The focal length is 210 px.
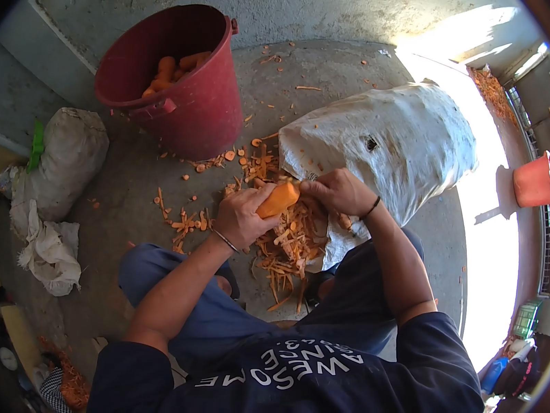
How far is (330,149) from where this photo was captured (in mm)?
695

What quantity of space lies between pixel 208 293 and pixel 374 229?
0.375 meters

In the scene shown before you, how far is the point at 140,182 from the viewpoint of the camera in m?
0.835

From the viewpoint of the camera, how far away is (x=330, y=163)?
0.735 meters

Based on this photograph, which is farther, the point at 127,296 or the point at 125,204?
the point at 125,204

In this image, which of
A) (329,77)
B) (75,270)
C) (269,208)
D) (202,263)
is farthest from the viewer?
(329,77)

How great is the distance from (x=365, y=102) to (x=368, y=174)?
265 millimetres

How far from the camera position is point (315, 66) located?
932 millimetres

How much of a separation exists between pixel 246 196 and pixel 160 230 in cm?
63.9

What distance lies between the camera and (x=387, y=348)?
358 millimetres

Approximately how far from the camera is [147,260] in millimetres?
333

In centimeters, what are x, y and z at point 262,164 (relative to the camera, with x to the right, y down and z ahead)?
(-5.2, -17.0, 85.1)

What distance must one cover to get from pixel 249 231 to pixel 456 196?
1.208 metres

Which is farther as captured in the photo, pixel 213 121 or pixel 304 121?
pixel 304 121

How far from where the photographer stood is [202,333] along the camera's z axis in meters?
0.358

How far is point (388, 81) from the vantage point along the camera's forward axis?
0.967 m

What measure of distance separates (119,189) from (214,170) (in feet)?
1.654

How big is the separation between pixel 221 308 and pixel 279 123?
0.752 metres

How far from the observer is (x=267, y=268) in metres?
0.800

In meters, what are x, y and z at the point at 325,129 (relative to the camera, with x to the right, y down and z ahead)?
(0.178, -0.266, 0.685)

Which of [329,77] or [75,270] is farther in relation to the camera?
[329,77]

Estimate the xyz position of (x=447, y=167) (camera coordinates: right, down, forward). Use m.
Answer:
(0.620, -0.140, 0.560)

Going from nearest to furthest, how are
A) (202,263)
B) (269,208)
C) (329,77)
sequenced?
(202,263) < (269,208) < (329,77)
